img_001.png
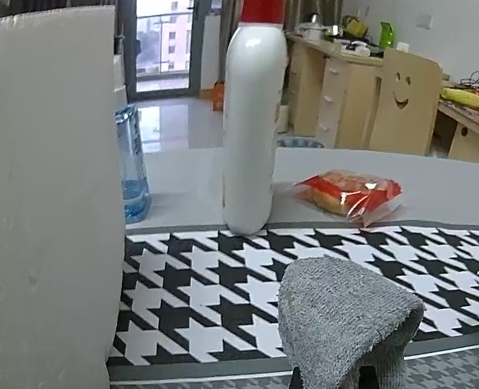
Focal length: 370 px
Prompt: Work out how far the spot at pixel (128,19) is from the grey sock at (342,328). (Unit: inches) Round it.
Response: Approx. 152 in.

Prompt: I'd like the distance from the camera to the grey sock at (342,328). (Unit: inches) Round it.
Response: Approx. 3 in.

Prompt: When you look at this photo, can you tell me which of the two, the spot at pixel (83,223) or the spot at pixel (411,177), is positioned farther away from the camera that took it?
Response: The spot at pixel (411,177).

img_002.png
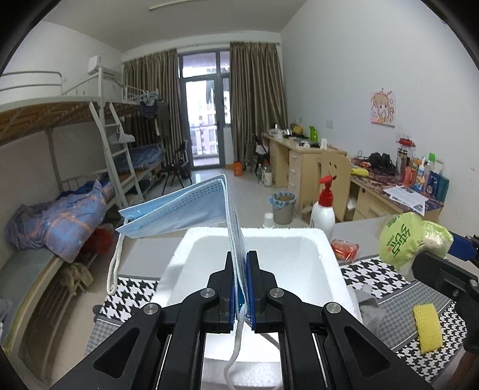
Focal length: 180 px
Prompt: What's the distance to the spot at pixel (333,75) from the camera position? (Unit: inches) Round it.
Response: Approx. 60 in.

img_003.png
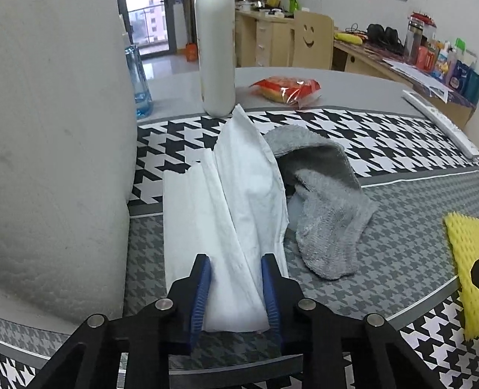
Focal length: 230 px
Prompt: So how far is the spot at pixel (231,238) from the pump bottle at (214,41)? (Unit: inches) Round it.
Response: Approx. 7 in.

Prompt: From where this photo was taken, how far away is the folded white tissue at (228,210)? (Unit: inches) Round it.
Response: Approx. 5 in.

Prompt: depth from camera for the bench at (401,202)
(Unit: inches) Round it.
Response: Approx. 6 in.

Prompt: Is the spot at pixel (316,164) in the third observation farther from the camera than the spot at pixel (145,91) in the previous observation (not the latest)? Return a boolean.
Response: False

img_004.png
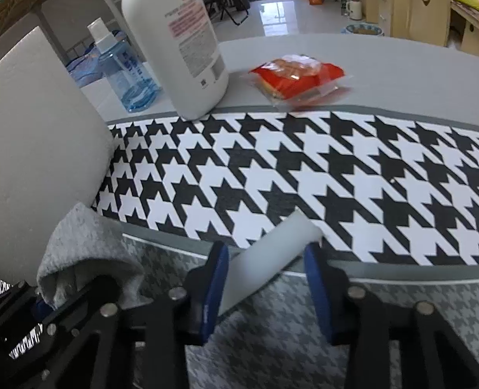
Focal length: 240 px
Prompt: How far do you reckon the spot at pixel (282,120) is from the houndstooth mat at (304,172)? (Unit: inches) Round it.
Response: Approx. 2 in.

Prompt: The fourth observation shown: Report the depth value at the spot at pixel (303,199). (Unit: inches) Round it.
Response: Approx. 6 in.

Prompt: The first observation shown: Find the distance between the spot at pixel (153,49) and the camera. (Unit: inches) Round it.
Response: Approx. 139 in.

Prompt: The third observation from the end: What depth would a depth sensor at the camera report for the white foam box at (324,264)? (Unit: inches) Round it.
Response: Approx. 6 in.

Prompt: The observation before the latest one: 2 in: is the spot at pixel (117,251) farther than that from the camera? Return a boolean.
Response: True

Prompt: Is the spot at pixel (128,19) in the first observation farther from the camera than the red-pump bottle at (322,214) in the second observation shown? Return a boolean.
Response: True

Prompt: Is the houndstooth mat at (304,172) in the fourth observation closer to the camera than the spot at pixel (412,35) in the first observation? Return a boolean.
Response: True

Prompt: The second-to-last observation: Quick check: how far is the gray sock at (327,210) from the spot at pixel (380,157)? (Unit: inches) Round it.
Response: Approx. 5 in.

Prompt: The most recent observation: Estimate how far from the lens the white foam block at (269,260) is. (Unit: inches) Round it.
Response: Approx. 5 in.

